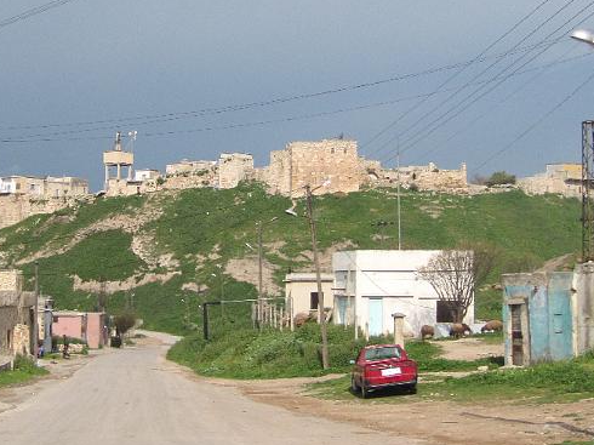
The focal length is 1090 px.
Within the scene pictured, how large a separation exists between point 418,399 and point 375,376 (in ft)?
5.70

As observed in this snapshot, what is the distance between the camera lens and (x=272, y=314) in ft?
250

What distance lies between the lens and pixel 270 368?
1871 inches

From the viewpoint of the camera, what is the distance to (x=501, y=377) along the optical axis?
1183 inches

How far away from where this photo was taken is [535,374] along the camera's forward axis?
2925 centimetres

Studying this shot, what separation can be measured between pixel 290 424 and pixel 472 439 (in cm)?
596

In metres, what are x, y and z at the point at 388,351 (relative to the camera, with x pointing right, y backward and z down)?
(2.56, -31.24, 3.61)

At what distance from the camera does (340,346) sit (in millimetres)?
46670

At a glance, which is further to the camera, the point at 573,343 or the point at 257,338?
the point at 257,338

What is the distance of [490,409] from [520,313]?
38.8ft

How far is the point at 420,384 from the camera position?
107 ft

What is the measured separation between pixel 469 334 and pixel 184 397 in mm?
24003

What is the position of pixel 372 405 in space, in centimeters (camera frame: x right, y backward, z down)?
(194, -2873, 472)

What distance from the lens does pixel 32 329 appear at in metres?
66.6

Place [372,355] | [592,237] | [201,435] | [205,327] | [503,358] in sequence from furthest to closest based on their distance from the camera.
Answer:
[205,327] > [592,237] > [503,358] > [372,355] > [201,435]

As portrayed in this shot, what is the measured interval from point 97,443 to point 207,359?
38.5 metres

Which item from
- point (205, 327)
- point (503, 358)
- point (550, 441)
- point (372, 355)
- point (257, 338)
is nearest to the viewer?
point (550, 441)

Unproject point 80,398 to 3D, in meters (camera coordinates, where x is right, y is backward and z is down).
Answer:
(-6.99, -35.28, 5.66)

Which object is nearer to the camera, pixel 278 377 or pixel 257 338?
pixel 278 377

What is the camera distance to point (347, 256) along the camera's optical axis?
60524 millimetres

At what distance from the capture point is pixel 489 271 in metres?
67.7

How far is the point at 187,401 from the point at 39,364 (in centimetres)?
3318

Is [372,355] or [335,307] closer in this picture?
[372,355]
